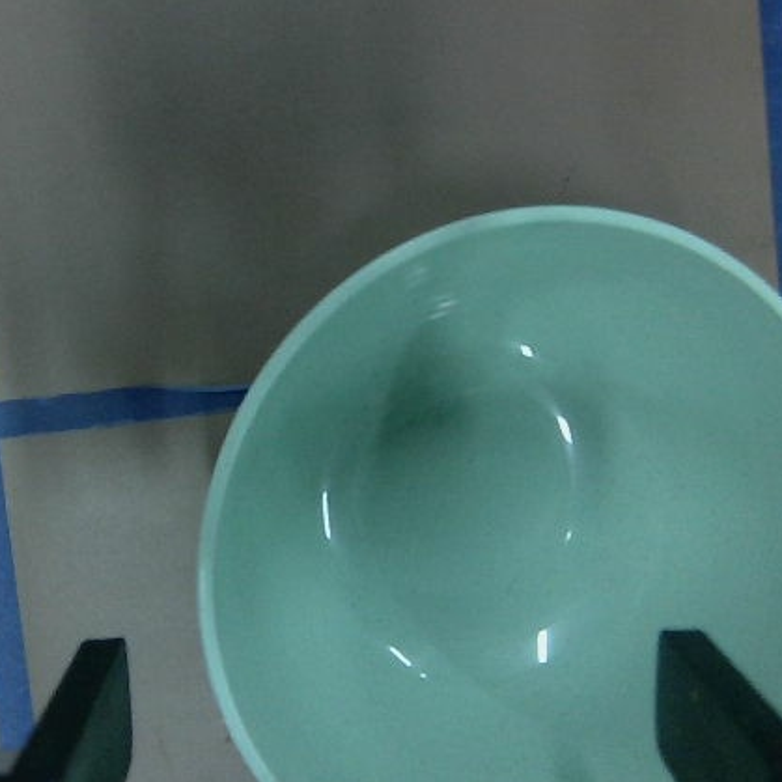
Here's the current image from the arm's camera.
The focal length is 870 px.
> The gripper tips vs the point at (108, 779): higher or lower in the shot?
higher
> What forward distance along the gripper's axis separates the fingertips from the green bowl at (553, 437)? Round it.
about 9 centimetres
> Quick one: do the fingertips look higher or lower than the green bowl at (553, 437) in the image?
lower
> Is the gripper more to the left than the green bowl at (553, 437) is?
yes
